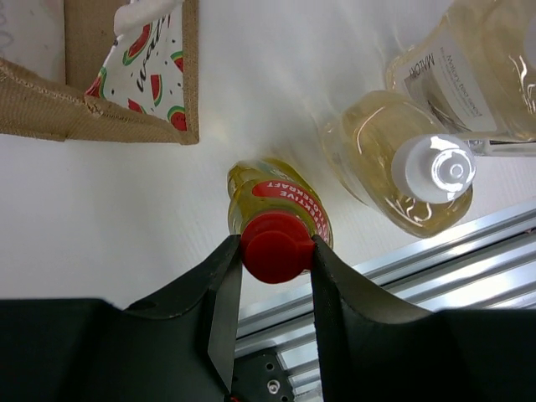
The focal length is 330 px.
A gripper closing on the red cap needs an opening of about 3 cm.
Comparing the canvas bag at (x=39, y=108) and the red cap, the more distant object is the canvas bag.
The red label has a depth from the camera of 17 cm.
Measured in 3D, the distance from the canvas bag at (x=39, y=108) to the red cap at (x=276, y=244) is 21 cm.
